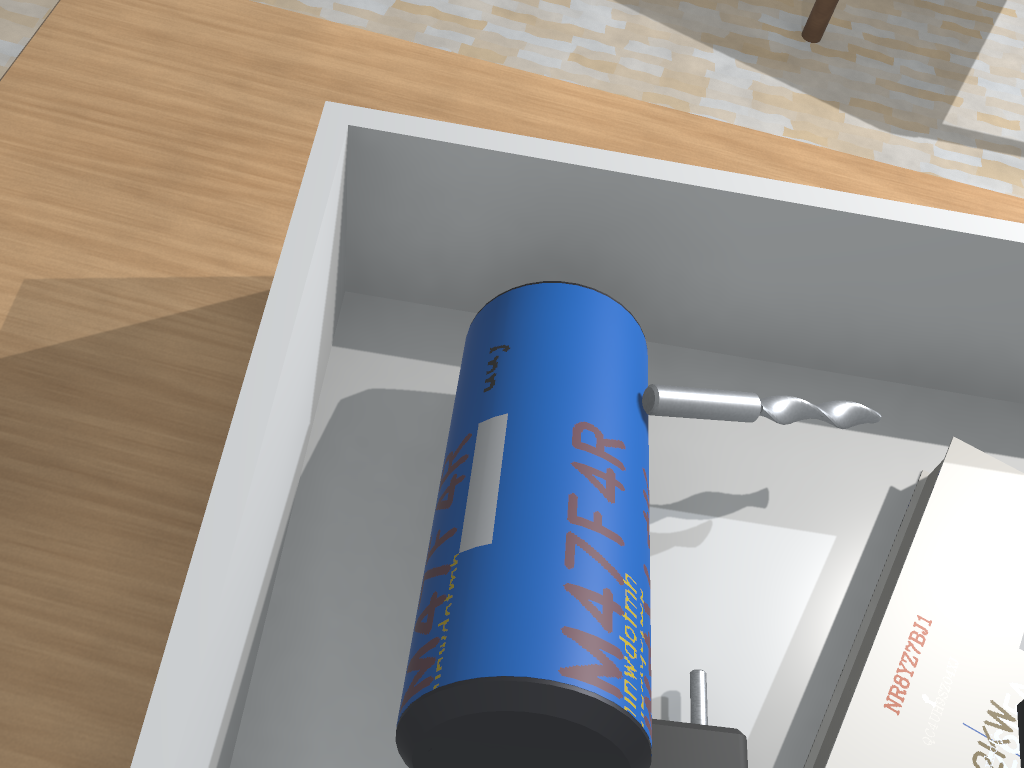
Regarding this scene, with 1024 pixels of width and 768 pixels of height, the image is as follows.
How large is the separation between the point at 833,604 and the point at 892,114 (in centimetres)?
126.9

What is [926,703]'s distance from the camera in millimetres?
279

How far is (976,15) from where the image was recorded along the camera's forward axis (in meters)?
1.591

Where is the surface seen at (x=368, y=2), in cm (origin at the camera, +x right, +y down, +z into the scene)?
(-18.7, -49.6, 142.0)

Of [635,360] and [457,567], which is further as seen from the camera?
[635,360]

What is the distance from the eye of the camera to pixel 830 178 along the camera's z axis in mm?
418

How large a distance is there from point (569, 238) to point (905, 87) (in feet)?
4.309

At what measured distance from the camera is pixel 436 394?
1.101 feet

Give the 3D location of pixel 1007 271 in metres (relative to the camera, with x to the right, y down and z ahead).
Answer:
(0.143, -0.032, 0.314)

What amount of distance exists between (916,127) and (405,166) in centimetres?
129.0

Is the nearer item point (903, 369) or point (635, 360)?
point (635, 360)

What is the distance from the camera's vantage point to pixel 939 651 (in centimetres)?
28.7

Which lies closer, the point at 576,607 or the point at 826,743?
the point at 576,607

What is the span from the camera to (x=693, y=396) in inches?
11.21

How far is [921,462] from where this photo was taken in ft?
1.137

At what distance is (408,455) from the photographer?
0.322 metres

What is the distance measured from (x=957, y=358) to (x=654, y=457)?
0.105 m
